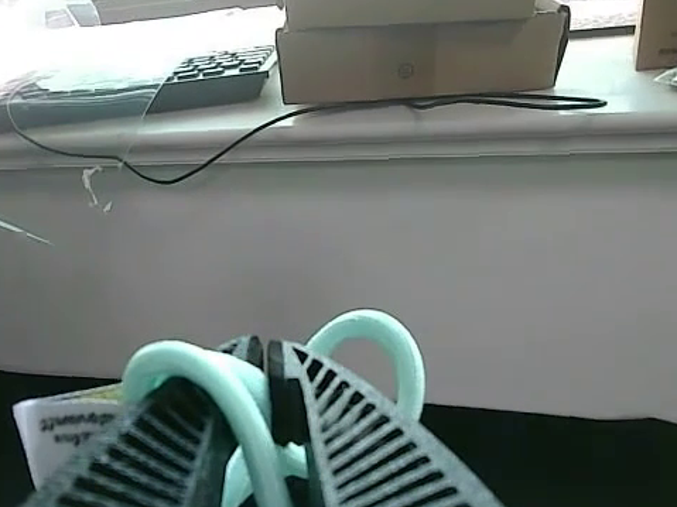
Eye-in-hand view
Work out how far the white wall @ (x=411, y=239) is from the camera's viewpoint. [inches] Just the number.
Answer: 16.1
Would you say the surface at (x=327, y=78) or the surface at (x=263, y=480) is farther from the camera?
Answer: surface at (x=327, y=78)
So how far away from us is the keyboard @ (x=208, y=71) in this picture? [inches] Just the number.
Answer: 16.6
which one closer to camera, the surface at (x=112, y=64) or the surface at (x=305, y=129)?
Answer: surface at (x=305, y=129)
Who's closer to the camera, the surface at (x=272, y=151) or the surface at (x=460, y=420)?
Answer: surface at (x=272, y=151)
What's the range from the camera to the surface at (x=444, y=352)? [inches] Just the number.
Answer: 18.0
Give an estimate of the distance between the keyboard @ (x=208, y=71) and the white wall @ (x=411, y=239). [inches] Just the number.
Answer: 6.9
